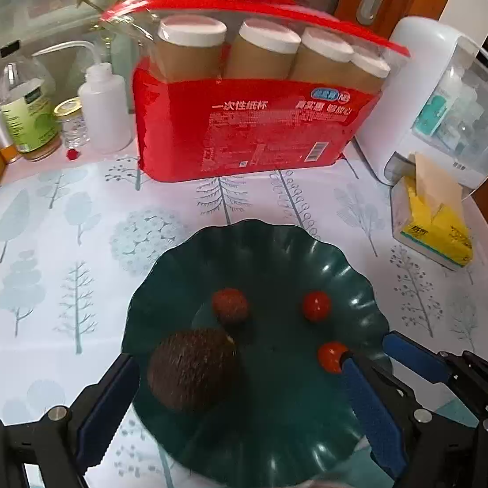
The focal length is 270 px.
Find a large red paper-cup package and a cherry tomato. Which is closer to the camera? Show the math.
Large red paper-cup package: pixel (247, 79), depth ≈ 18.3 cm
Cherry tomato: pixel (316, 302), depth ≈ 23.6 cm
Comparison: 18.3 < 23.6
Answer: large red paper-cup package
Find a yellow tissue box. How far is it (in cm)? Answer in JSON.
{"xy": [441, 235], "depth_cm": 28.1}
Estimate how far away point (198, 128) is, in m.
0.227
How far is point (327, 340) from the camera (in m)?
0.244
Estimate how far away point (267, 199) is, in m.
0.313
